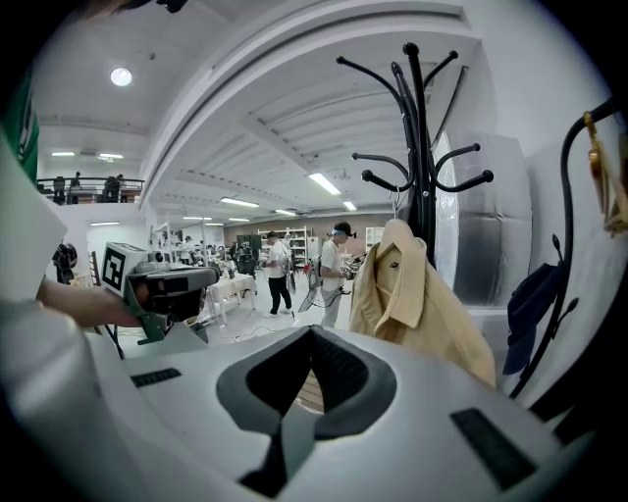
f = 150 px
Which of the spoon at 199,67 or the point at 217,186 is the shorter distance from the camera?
not found
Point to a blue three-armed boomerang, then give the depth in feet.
not visible
What's the distance to the rack at 419,147 from the camera position?
approx. 0.7 ft
